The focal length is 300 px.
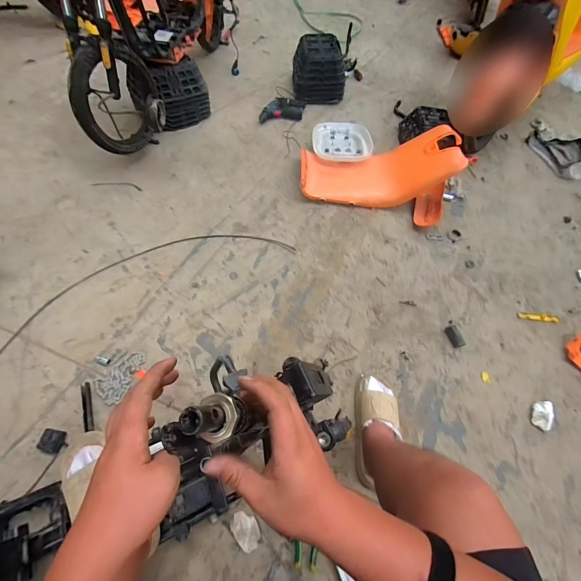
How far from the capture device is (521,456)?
855 millimetres

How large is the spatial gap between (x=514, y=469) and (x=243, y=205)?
48.58 inches

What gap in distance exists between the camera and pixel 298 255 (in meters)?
1.144

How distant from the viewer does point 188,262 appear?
109.7 centimetres

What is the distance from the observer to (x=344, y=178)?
1237 millimetres

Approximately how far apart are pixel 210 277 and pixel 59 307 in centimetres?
47.6

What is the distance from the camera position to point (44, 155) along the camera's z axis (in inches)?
51.00

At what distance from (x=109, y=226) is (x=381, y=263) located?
1039 millimetres

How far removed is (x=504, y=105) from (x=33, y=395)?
1.977 meters

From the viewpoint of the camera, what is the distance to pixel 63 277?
3.366ft

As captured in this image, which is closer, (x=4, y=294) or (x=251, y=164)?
(x=4, y=294)

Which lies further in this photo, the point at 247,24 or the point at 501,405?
the point at 247,24

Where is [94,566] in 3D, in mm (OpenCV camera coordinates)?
(-136, 191, 211)

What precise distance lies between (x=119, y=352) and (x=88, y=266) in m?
0.353

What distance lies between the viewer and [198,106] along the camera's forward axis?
1.432 meters

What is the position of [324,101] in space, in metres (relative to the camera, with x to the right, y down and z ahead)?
(0.179, -0.993, 1.599)

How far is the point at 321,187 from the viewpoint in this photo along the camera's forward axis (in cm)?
123.4

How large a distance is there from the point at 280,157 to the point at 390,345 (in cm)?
95.7

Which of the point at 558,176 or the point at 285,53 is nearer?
the point at 558,176

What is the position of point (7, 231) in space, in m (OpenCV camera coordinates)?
(-1.001, -0.209, 1.080)

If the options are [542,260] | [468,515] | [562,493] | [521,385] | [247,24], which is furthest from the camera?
[247,24]

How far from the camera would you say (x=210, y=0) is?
59.33 inches

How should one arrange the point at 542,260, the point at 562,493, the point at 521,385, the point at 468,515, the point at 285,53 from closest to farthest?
the point at 468,515 < the point at 562,493 < the point at 521,385 < the point at 542,260 < the point at 285,53
